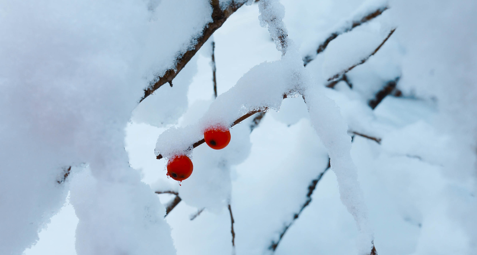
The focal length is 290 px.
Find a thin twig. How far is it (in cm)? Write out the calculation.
Pixel: (303, 206)
Opposite edges: (272, 250), (329, 160)
Size in pixels = sqrt((329 - 272)**2 + (250 - 160)**2) = 107 px
True size ~ 5.5 cm
Depth = focal length * true size / size in pixels = 290 * 5.5 / 107 = 14.9 cm
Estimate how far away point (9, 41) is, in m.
0.066
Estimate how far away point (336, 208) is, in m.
0.146
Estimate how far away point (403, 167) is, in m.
0.156
